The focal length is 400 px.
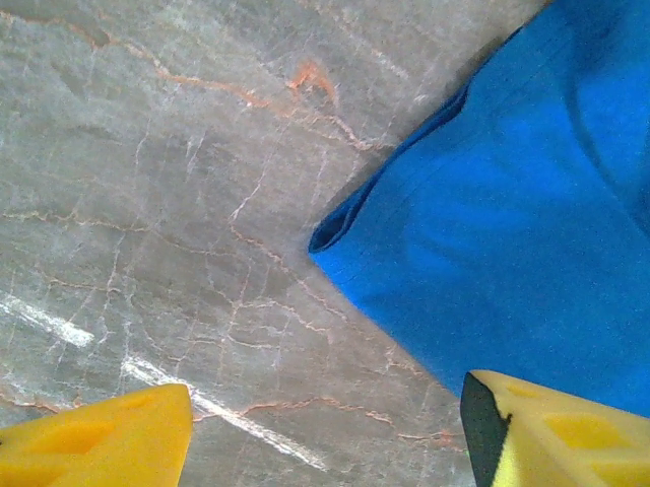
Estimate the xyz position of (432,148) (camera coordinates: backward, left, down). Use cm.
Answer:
(-15.9, -4.5, -3.8)

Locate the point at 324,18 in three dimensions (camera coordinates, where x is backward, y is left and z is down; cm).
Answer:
(-14.5, -0.2, -8.3)

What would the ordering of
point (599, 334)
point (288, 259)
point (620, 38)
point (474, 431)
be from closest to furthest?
point (474, 431) → point (288, 259) → point (620, 38) → point (599, 334)

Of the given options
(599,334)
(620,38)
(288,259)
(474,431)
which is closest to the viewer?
(474,431)

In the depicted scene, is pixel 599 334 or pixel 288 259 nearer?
pixel 288 259

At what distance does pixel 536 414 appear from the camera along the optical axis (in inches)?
2.64

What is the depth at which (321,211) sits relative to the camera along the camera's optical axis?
6.25 inches

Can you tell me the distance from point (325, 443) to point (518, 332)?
104 millimetres

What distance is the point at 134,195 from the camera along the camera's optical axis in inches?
5.40

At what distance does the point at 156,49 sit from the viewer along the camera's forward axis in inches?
5.15

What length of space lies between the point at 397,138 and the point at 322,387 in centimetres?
11.1

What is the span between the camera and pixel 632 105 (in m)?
0.189

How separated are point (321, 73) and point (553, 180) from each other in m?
0.116

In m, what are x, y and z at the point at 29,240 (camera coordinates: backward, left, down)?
(-0.130, 0.096, -0.001)

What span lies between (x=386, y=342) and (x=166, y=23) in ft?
0.493

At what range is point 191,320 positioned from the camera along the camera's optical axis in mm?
151

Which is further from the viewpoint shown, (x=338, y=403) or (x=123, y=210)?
(x=338, y=403)

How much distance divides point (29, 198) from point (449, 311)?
6.49 inches

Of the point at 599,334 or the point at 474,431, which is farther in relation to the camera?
the point at 599,334

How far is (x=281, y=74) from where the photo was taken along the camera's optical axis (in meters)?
0.144

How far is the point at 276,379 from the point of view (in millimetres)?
167

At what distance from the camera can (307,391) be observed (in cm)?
17.2

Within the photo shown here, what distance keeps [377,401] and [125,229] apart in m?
0.131
